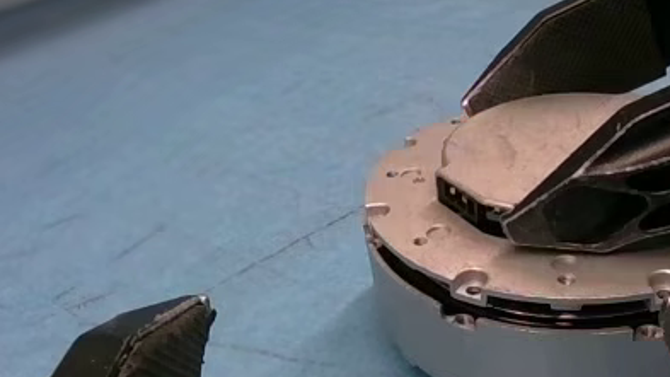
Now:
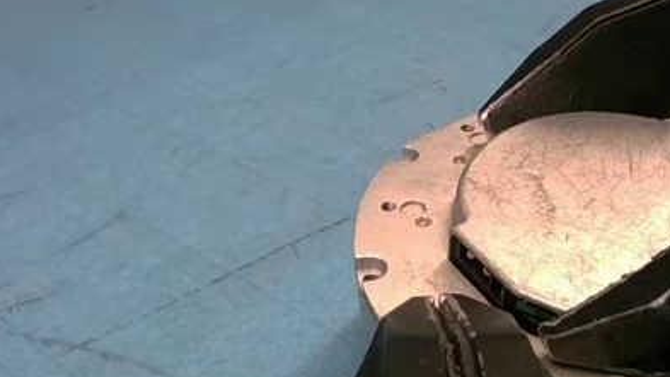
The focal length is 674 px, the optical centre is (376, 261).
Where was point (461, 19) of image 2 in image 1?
[444, 39]
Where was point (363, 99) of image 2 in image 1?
[361, 115]
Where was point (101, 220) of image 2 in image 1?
[144, 232]
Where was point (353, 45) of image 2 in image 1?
[350, 70]
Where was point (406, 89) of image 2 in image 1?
[397, 103]
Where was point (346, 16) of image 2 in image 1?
[342, 45]
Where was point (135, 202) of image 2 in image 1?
[171, 215]
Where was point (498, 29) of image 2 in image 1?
[478, 44]
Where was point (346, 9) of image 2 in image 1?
[342, 39]
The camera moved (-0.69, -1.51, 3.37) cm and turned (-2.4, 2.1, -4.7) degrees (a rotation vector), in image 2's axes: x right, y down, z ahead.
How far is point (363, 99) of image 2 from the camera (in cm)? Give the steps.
In image 1: (361, 115)
Lens distortion: small
Corrected for the turn = (361, 115) rotated by (2.4, -2.1, 4.7) degrees = (349, 83)
Shift in y = 83 − 99 = -16 px
Pixels from centre = 83 − 261 = -178 px
Depth = (focal length × move down − pixels from centre × move ahead) / shift = (674 × (-1.51) − (-178) × 3.37) / (-16) = (-1017.74 − (-599.86)) / (-16) = -417.88 / (-16) = 26.1 cm
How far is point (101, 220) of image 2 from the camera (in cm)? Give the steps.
In image 1: (144, 232)
Lens distortion: small
Corrected for the turn = (144, 232) rotated by (2.4, -2.1, 4.7) degrees = (120, 183)
Shift in y = 183 − 220 = -37 px
Pixels from centre = 183 − 261 = -78 px
Depth = (focal length × move down − pixels from centre × move ahead) / shift = (674 × (-1.51) − (-78) × 3.37) / (-37) = (-1017.74 − (-262.86)) / (-37) = -754.88 / (-37) = 20.4 cm
